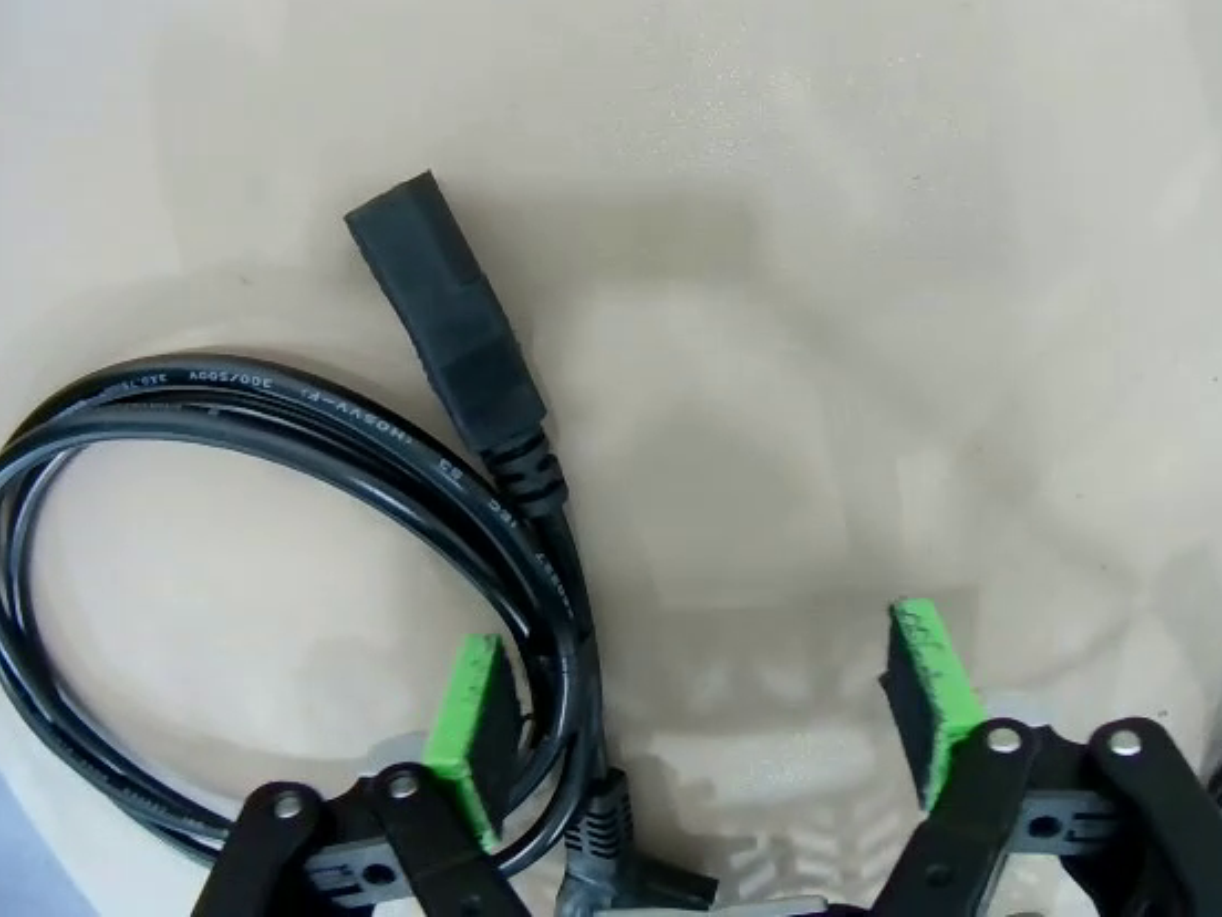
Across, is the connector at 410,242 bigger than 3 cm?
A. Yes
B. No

B

